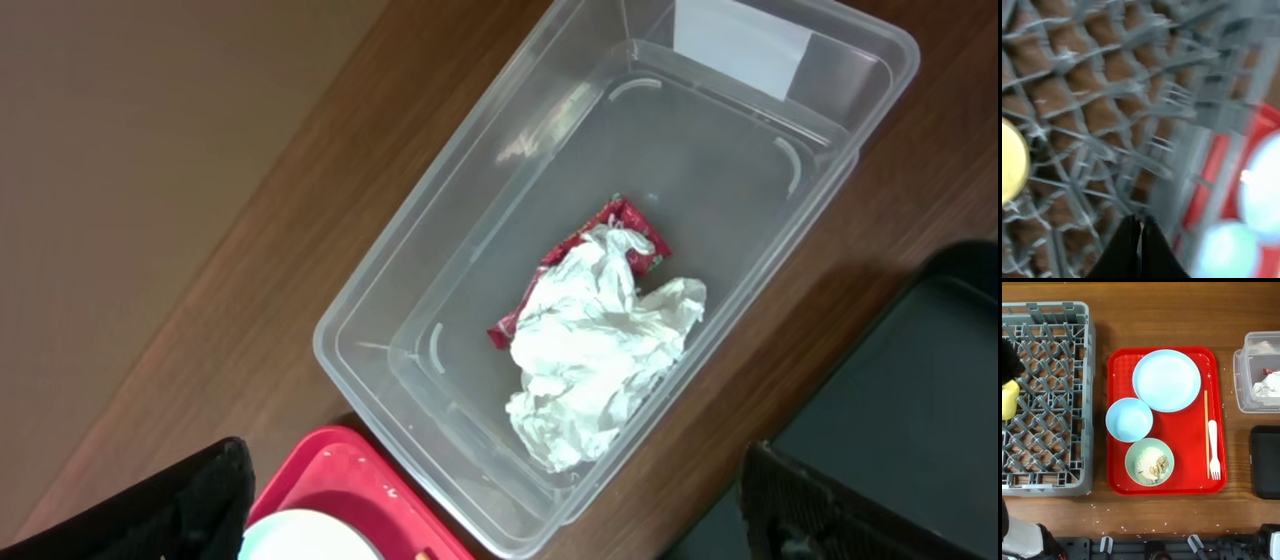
> how much to nudge the hand left or right for the red wrapper located at x=651, y=247
right: 0.103 meters
> Teleop check — nudging the hand 0.2 meters forward, would it still be short of the red wrapper located at x=651, y=247?
yep
> Compute the lateral displacement of the crumpled napkin located at x=601, y=350 from the center of the fingertips.
right: 0.064 meters
